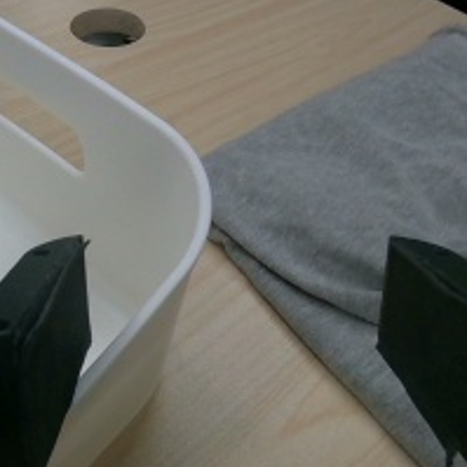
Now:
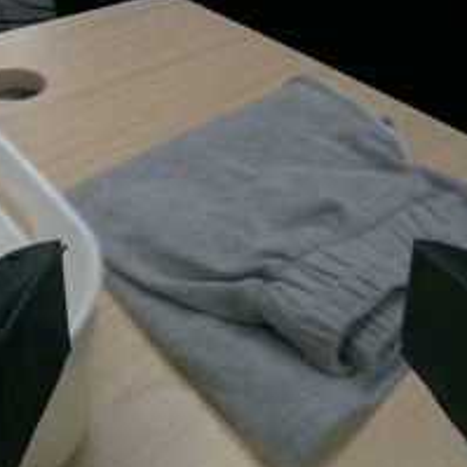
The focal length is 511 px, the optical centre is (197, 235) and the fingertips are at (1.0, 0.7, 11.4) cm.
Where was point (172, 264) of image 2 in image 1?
[337, 263]
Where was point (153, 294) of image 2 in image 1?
[318, 301]
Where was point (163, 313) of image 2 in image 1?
[329, 324]
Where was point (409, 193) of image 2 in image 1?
out of view
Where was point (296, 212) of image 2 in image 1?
out of view
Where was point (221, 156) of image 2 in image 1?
[373, 125]
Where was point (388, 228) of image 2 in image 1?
out of view
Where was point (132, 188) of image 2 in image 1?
[273, 163]
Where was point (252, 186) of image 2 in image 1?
[413, 164]
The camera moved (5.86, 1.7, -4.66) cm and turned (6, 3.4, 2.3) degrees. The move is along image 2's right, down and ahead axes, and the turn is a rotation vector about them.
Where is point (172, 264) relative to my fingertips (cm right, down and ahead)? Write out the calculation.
In image 1: (337, 263)
Lens distortion: small
Corrected for the turn = (337, 263) rotated by (-6, -3.4, -2.3) degrees = (308, 311)
Parallax in x = 308 - 172 = 136 px
Pixels from centre = 308 - 197 = 111 px
Depth = (focal length · move right - pixels from centre · move ahead) / parallax = (511 · 5.86 - 111 · (-4.66)) / 136 = (2994.46 - (-517.26)) / 136 = 3511.72 / 136 = 25.8 cm
Right of the camera = (x - centre x) · depth / focal length = (172 - 197) · 25.8 / 511 = -1.3 cm
Down from the camera = (y - centre y) · depth / focal length = (264 - 235) · 25.8 / 511 = 1.5 cm
Offset = (right, down, depth) - fingertips = (-1.3, 1.5, 25.8) - (1.0, 0.7, 11.4) = (-2.3, 0.8, 14.4) cm
Would closing now pinch that exact spot? no
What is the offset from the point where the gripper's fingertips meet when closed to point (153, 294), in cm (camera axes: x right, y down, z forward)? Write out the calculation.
In image 1: (318, 301)
Lens distortion: small
Corrected for the turn = (318, 301) rotated by (-6, -3.4, -2.3) degrees = (292, 351)
Parallax in x = 292 - 153 = 139 px
Pixels from centre = 292 - 197 = 95 px
Depth = (focal length · move right - pixels from centre · move ahead) / parallax = (511 · 5.86 - 95 · (-4.66)) / 139 = (2994.46 - (-442.7)) / 139 = 3437.16 / 139 = 24.7 cm
Right of the camera = (x - centre x) · depth / focal length = (153 - 197) · 24.7 / 511 = -2.1 cm
Down from the camera = (y - centre y) · depth / focal length = (294 - 235) · 24.7 / 511 = 2.9 cm
Offset = (right, down, depth) - fingertips = (-2.1, 2.9, 24.7) - (1.0, 0.7, 11.4) = (-3.1, 2.2, 13.3) cm
Would closing now pinch that exact spot? no
